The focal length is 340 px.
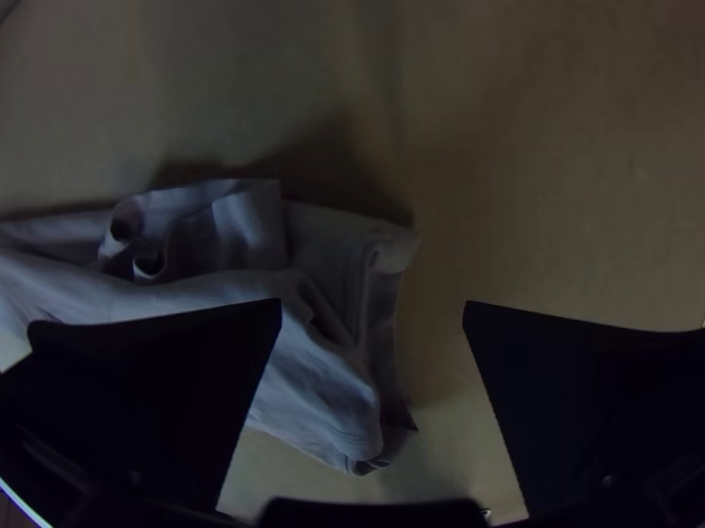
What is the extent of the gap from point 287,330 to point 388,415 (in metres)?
0.14

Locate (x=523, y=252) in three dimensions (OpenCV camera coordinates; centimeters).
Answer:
(9.7, -0.4, 17.5)

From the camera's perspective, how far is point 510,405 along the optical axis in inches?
3.23

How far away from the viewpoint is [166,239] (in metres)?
0.16

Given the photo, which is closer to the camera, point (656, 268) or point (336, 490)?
point (656, 268)

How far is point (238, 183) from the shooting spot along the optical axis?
0.16 metres

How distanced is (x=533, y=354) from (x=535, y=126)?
128mm

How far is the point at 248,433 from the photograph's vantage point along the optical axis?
0.27 metres

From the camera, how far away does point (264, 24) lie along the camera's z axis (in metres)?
0.14

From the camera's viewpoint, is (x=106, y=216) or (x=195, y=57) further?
(x=106, y=216)

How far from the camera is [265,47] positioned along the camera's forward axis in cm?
14.1

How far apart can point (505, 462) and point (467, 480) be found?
0.05m

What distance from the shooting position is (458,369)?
0.705 ft

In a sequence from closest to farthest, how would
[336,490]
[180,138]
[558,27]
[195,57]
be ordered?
[558,27] < [195,57] < [180,138] < [336,490]

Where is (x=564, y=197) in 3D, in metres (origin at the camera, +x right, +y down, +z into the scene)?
(0.118, -0.035, 0.158)

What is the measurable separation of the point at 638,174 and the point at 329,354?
0.672 feet

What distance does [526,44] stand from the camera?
12.6 cm

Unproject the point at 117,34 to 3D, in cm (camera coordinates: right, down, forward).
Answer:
(-15.6, -13.9, 13.8)

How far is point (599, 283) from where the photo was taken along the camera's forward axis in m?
0.18

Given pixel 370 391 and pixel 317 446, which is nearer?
pixel 370 391

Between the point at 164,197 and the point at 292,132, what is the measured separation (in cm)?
8.3

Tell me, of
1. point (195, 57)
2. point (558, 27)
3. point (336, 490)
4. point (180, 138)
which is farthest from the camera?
point (336, 490)

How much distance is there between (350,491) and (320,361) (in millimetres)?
260
